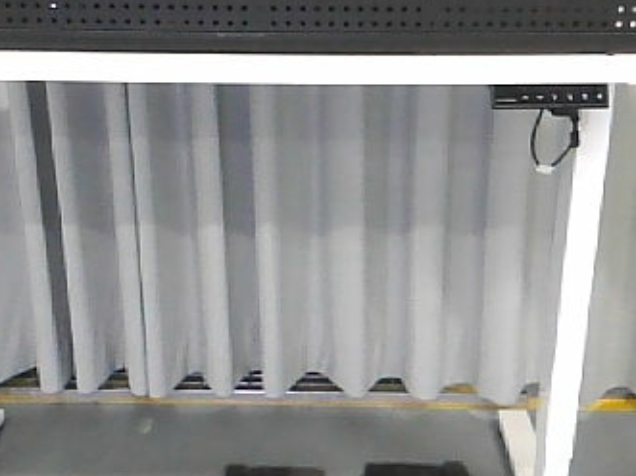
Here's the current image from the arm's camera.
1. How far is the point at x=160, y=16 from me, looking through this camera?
~1.06 m
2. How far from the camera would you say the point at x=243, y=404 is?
~2.00 m
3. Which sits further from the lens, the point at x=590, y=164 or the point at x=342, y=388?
the point at x=342, y=388
